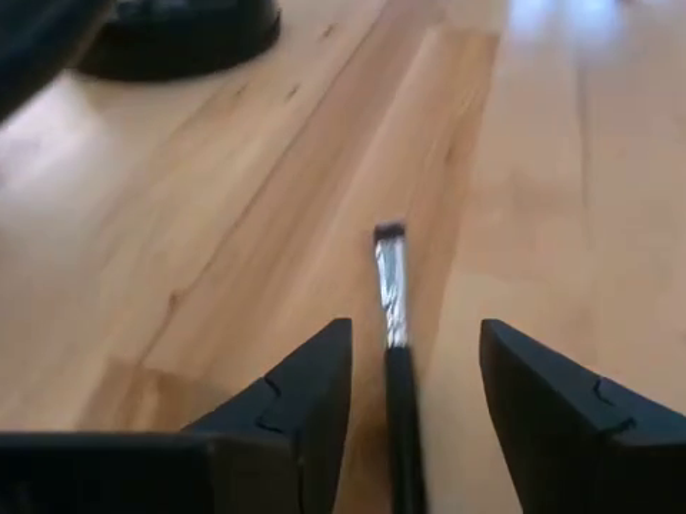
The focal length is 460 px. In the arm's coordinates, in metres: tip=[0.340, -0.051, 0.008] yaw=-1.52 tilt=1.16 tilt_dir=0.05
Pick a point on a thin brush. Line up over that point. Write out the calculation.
Thin brush: at (408, 479)
Going straight down, the gripper lands at: (416, 391)
Error right in the image ≈ -0.003 m
Error up in the image ≈ -0.022 m
Image right, in the arm's axes = (cos(yaw), sin(yaw)) = (cos(-1.52), sin(-1.52)) = (0.051, -0.999)
Image up, in the arm's axes = (-sin(yaw), cos(yaw)) = (0.999, 0.051)
Move = error right · image right + error up · image up = -0.003 · (0.051, -0.999) + (-0.022) · (0.999, 0.051) = (-0.022, 0.002) m
New position = tip + move = (0.340, -0.051) + (-0.022, 0.002) = (0.318, -0.049) m
Distance to move = √((-0.022)² + 0.002²) = 0.022 m
Lined up before the move (within 0.02 m)? 0.022 ≥ 0.02, so no
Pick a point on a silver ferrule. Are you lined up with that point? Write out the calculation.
Silver ferrule: at (389, 247)
Going straight down, the gripper lands at: (416, 391)
Error right in the image ≈ -0.006 m
Error up in the image ≈ 0.055 m
Image right, in the arm's axes = (cos(yaw), sin(yaw)) = (cos(-1.52), sin(-1.52)) = (0.051, -0.999)
Image up, in the arm's axes = (-sin(yaw), cos(yaw)) = (0.999, 0.051)
Move = error right · image right + error up · image up = -0.006 · (0.051, -0.999) + 0.055 · (0.999, 0.051) = (0.055, 0.009) m
New position = tip + move = (0.340, -0.051) + (0.055, 0.009) = (0.395, -0.042) m
Distance to move = √(0.055² + 0.009²) = 0.056 m
Lined up (within 0.02 m)? 0.056 ≥ 0.02, so no
